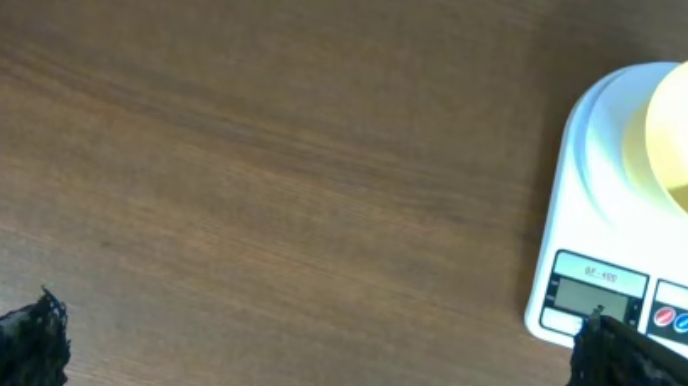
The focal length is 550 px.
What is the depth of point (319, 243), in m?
0.39
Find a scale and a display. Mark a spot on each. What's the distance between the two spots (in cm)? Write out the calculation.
Scale: pixel (634, 262), depth ≈ 37.8 cm
Display: pixel (582, 297), depth ≈ 37.4 cm
Gap in the image plane ≈ 4.5 cm
Depth gap = 37.8 - 37.4 = 0.4 cm
Distance = √(gap in the image plane² + depth gap²) = √(4.5² + 0.4²) = 4.5 cm
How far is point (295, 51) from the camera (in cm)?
42.3
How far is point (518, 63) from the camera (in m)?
0.43
